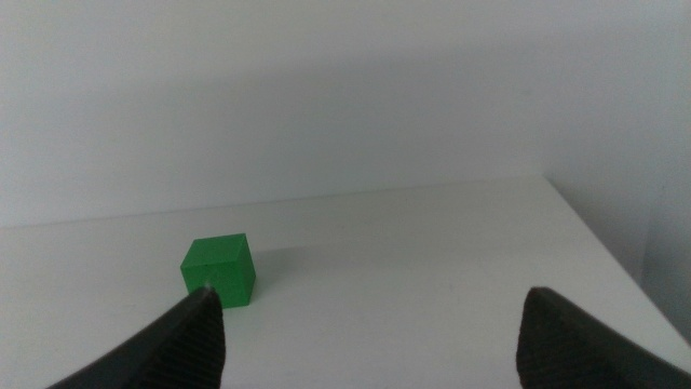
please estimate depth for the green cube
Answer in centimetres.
Around 43.6 cm.

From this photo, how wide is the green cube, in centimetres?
Around 6.6 cm.

